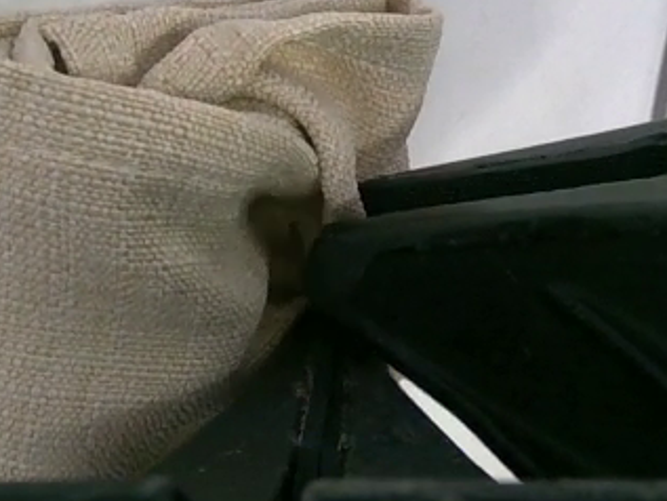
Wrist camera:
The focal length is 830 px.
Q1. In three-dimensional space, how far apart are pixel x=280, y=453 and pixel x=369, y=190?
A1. 5.2 cm

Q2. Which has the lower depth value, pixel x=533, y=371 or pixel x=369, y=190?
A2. pixel x=533, y=371

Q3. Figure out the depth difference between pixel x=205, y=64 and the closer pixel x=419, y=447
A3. 2.2 cm

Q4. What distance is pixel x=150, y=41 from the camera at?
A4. 11.2 cm

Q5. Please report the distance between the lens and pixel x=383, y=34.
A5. 12.0 cm

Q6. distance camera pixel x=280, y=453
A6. 8.4 cm

